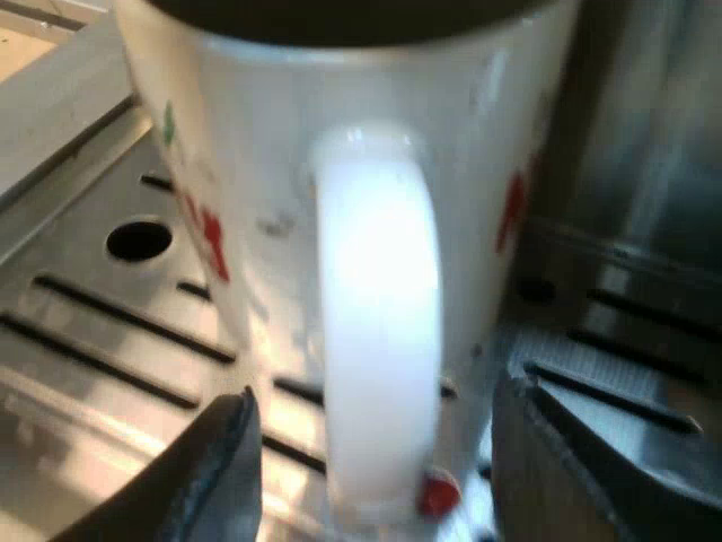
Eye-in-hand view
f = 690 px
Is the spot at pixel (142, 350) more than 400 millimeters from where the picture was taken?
no
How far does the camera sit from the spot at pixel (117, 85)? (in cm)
approx. 27.3 centimeters
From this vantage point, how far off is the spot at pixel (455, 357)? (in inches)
approx. 7.4 inches
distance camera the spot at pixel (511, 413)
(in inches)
approx. 4.5 inches
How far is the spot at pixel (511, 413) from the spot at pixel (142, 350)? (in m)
approx. 0.112 meters
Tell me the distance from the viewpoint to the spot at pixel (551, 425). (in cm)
approx. 10.1 centimeters
